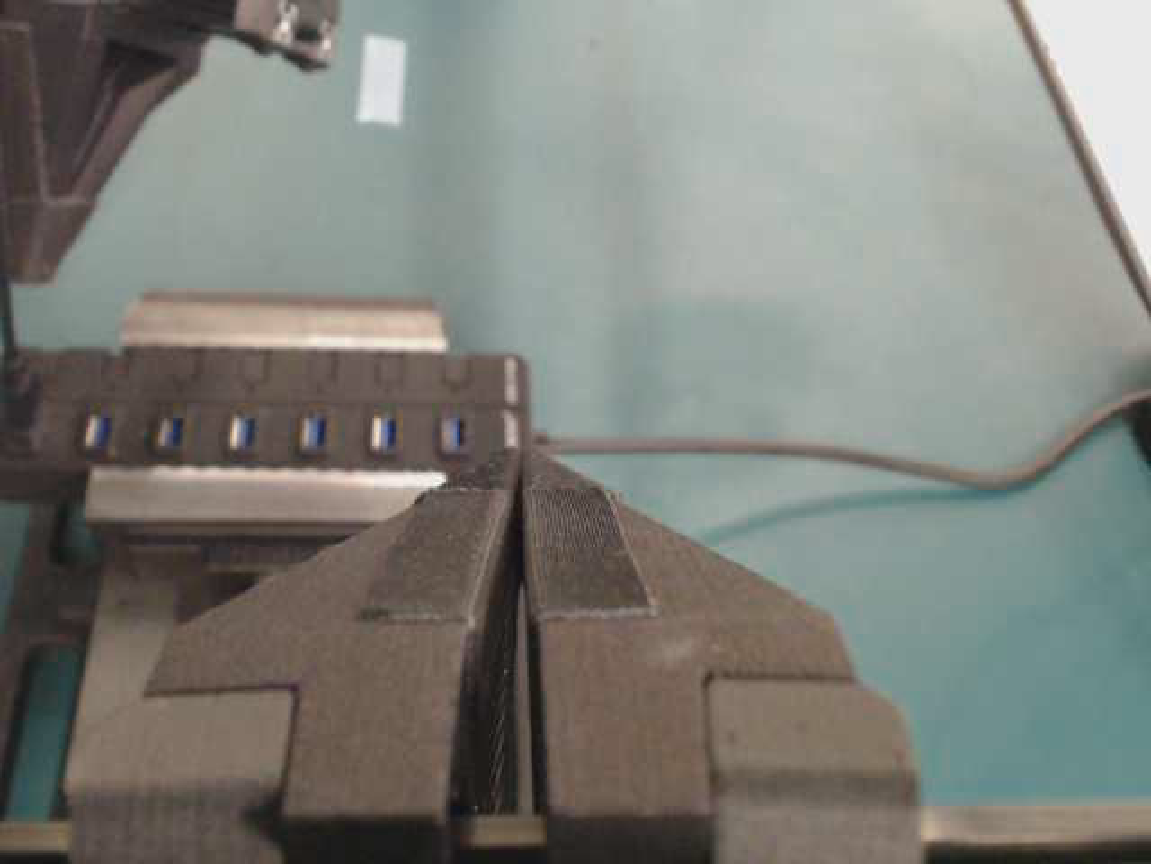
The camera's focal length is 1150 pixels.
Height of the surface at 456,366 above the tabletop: 2.1 in
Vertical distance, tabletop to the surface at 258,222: 0.0 in
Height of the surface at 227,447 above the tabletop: 2.1 in
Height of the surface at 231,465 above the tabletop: 2.1 in
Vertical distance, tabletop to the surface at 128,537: 1.8 in
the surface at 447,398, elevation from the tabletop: 2.2 in
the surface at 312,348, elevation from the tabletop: 2.1 in
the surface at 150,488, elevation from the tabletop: 2.1 in
